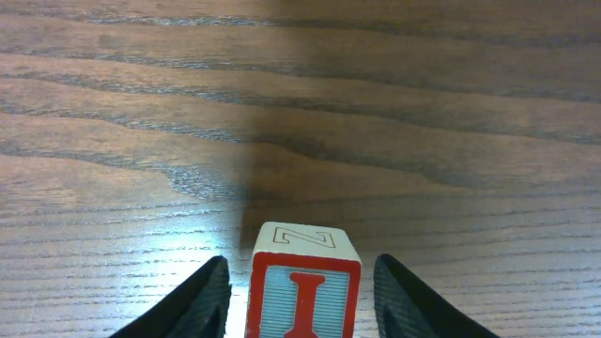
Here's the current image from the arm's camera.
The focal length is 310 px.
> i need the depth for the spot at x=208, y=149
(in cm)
~10.8 centimetres.
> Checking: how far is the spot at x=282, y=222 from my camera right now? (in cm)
~11.1 centimetres.
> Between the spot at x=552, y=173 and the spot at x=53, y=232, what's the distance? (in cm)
~18.5 centimetres.
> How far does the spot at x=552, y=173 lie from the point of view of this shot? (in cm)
~11.2 centimetres.
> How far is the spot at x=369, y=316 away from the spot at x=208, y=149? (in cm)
~8.6 centimetres.
